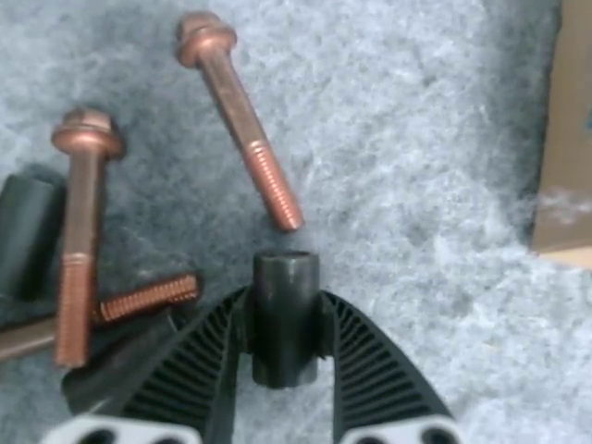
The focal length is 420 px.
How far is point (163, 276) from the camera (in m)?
0.130
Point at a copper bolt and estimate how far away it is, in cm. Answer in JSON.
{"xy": [87, 136], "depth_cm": 12.4}
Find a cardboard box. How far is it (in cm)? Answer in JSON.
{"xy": [561, 236], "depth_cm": 12.2}
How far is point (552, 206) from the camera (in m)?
0.130
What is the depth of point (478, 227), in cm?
13.8
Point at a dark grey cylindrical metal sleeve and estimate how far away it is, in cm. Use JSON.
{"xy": [284, 293], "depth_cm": 11.0}
